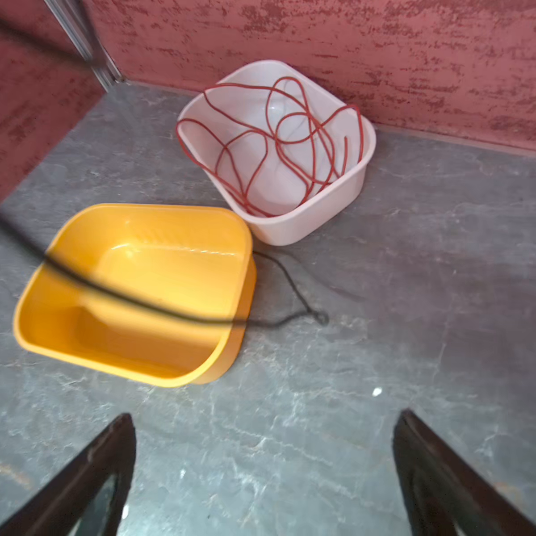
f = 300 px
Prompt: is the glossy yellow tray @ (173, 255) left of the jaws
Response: Yes.

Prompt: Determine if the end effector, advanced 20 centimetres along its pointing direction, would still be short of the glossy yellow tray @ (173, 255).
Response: Yes.

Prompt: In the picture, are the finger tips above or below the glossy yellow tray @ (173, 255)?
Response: Below.

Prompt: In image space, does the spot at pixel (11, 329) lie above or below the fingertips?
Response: Above.

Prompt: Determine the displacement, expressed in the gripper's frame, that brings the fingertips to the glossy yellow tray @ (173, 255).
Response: Left 10.2 centimetres / down 7.6 centimetres / forward 27.5 centimetres.

